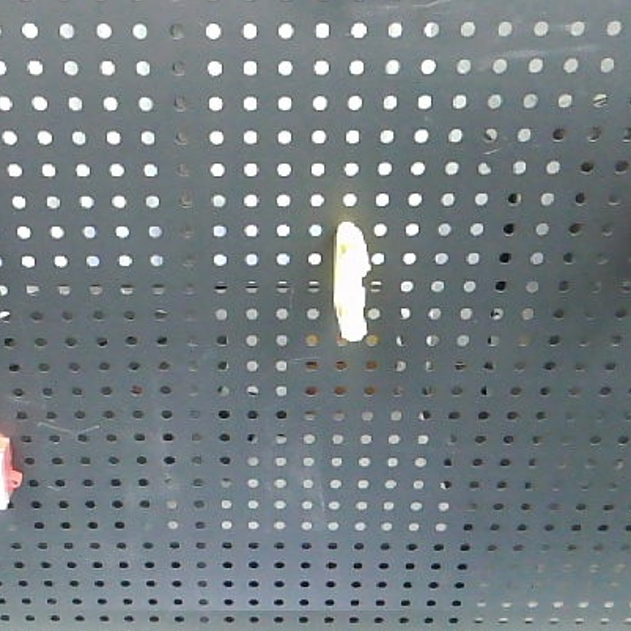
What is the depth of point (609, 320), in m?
0.404
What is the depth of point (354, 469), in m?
0.442
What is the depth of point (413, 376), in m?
0.415
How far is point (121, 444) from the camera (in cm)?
43.7
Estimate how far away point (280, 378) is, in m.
0.417
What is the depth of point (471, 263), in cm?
38.7
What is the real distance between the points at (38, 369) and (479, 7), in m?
0.280
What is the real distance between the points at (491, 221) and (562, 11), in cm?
9.8
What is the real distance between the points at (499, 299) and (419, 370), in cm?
5.6
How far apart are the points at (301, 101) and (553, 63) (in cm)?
11.3
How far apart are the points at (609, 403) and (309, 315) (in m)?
0.176
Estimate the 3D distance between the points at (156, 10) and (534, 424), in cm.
29.4
